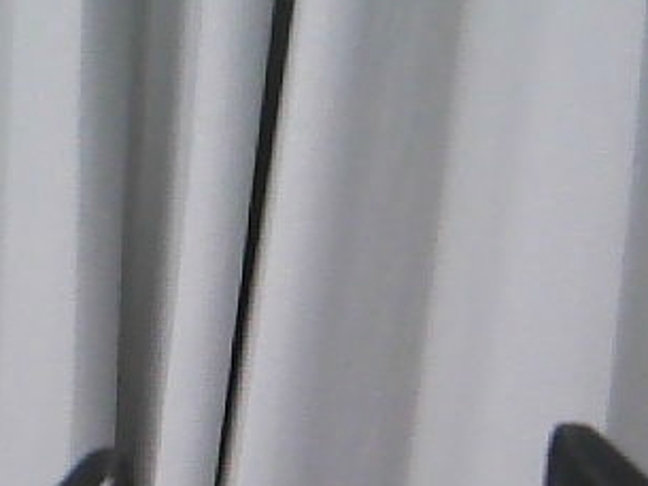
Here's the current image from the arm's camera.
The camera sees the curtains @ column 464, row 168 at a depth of 66 centimeters.
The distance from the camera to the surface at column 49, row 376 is 62 centimeters.
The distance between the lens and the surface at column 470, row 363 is 67 centimeters.
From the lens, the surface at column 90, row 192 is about 61 centimeters away.
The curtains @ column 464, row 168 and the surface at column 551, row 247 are 7 centimeters apart.
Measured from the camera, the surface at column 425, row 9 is 65 centimeters away.
